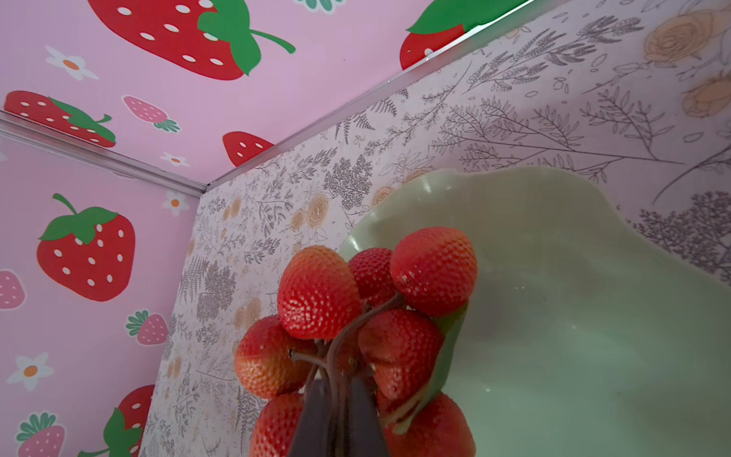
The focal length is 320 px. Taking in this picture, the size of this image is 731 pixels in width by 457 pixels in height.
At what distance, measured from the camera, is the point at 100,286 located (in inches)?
25.20

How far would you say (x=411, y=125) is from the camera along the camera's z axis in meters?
0.32

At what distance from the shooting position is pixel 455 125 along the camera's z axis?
0.914 feet

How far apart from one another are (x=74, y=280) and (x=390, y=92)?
718mm

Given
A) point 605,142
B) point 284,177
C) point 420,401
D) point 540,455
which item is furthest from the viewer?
point 284,177

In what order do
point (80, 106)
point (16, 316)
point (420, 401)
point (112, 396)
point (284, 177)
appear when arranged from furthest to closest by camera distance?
point (112, 396)
point (16, 316)
point (80, 106)
point (284, 177)
point (420, 401)

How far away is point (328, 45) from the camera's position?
1.126 feet

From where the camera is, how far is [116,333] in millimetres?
655

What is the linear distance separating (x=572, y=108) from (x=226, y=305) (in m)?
0.50

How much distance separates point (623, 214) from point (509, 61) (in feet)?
0.46

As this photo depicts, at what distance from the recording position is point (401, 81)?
352 mm

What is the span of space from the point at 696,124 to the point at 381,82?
28.1 centimetres

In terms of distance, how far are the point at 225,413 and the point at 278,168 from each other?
0.33 metres

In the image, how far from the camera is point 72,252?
61.0 cm

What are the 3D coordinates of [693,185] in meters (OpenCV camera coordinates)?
(0.161, -0.021, 0.171)

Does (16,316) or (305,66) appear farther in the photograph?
(16,316)

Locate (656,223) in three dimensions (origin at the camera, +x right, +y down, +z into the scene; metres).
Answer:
(0.149, -0.003, 0.177)

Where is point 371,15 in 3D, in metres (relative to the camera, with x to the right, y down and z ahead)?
(0.005, -0.195, 0.306)

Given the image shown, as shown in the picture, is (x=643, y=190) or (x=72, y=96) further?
(x=72, y=96)

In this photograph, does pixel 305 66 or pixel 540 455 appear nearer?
pixel 540 455

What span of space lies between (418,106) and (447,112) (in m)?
0.04

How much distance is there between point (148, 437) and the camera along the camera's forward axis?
60.1 cm

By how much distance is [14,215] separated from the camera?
0.55 meters
